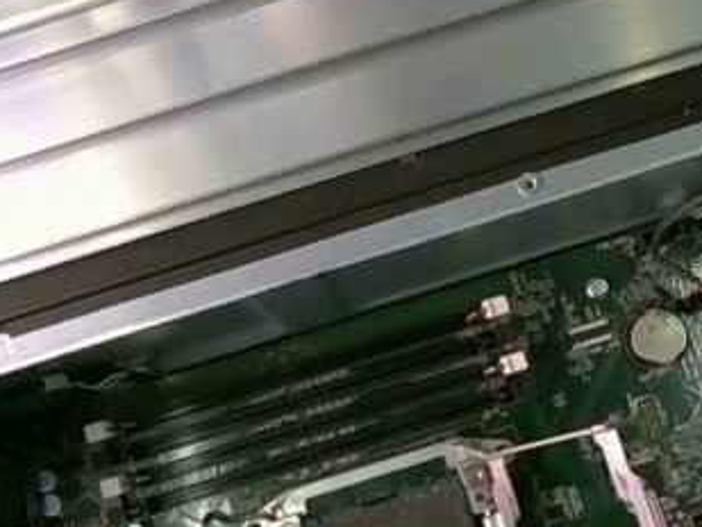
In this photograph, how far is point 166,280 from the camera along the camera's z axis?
188 mm

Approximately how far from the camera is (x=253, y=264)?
7.37 inches

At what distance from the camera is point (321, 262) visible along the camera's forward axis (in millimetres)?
187

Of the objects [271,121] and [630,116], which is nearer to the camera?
[630,116]

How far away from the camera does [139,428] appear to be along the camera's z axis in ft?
1.085

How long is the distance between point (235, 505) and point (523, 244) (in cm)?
14.0

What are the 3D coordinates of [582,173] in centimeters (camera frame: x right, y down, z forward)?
(4.8, -1.9, 18.7)

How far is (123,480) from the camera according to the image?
0.315m

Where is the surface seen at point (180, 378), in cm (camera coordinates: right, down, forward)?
(-6.3, 4.3, 33.3)

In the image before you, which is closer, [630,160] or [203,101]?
[630,160]

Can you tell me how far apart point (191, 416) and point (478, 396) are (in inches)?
4.14

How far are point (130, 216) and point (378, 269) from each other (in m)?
0.147

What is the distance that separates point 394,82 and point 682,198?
0.424 ft

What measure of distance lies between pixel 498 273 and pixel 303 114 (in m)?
0.108

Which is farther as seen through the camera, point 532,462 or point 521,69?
point 521,69

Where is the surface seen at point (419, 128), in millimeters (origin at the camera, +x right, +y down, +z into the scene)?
(28, -55, 368)

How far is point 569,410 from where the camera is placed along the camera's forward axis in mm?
323

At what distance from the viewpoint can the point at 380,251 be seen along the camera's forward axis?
187 mm

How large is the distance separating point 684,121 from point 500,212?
4.4 centimetres

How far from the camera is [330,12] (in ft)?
1.255

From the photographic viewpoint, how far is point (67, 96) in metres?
0.386

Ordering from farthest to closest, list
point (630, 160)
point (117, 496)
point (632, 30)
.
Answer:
point (632, 30) > point (117, 496) > point (630, 160)

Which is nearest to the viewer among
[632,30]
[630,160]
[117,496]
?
[630,160]
